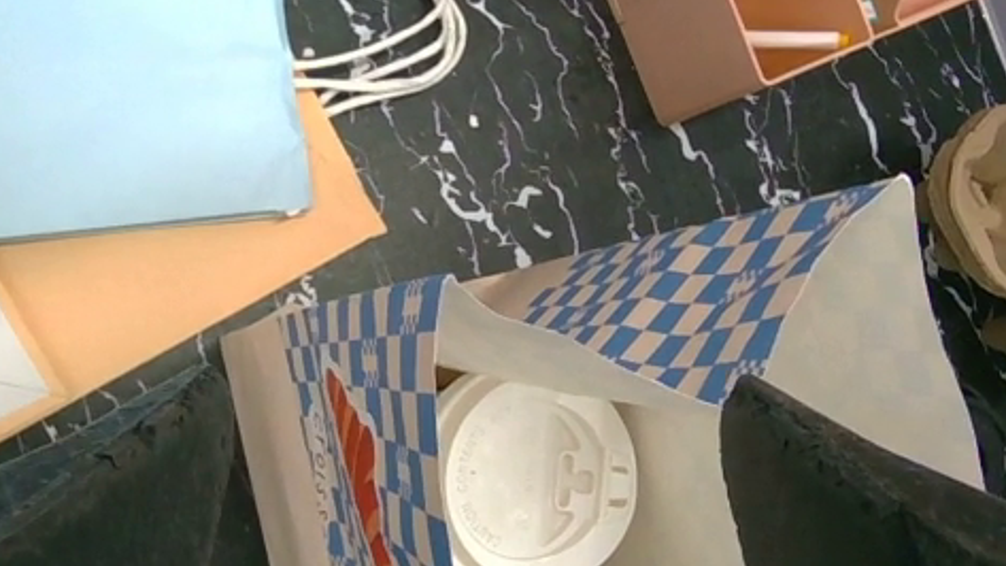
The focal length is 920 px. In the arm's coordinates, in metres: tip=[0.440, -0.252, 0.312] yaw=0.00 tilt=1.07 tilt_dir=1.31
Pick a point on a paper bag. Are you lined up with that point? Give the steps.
Paper bag: pixel (777, 294)
Spot straight below the gripper: (205, 392)
Gap right in the picture ≈ 0.087 m
Gap up in the picture ≈ 0.022 m
Picture right, in the arm's axes = (cos(yaw), sin(yaw)) = (cos(0.00), sin(0.00)) = (1.000, 0.000)
Picture up, in the arm's axes = (-sin(yaw), cos(yaw)) = (0.000, 1.000)
Move = gap right · picture right + gap up · picture up = 0.087 · (1.000, 0.000) + 0.022 · (0.000, 1.000) = (0.087, 0.022) m
New position = tip + move = (0.440, -0.252) + (0.087, 0.022) = (0.527, -0.230) m
Distance to move = √(0.087² + 0.022²) = 0.090 m
Lined up (within 0.02 m)? 0.090 ≥ 0.02, so no
